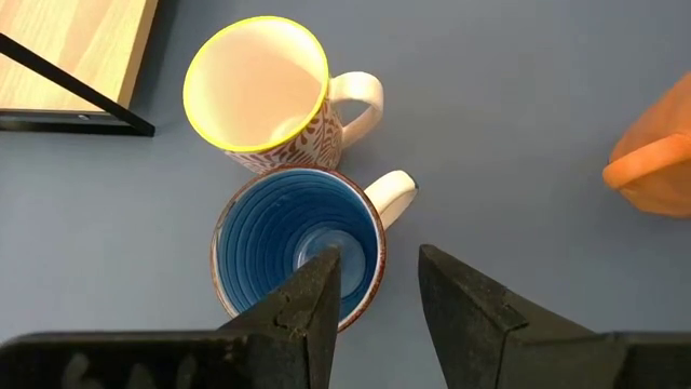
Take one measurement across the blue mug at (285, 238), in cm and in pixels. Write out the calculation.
True size ≈ 8.4 cm
Endpoints: (215, 229), (385, 253)
Apparent size = √((385 - 215)² + (253 - 229)²) = 172 px
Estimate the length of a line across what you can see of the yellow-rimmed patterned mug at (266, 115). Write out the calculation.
True size ≈ 7.9 cm
Endpoints: (236, 159), (319, 42)
Apparent size = √((319 - 236)² + (159 - 42)²) = 143 px
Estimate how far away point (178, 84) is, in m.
0.34
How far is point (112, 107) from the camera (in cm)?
28.1
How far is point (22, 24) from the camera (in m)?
0.32
